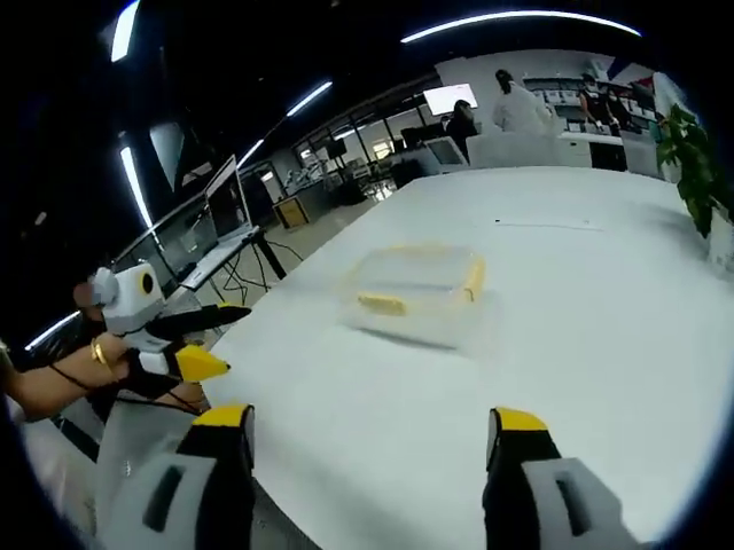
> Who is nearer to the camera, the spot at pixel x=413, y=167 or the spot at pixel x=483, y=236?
The spot at pixel x=483, y=236
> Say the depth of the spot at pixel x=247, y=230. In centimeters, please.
63.0 cm
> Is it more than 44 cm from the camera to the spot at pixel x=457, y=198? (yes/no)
Yes
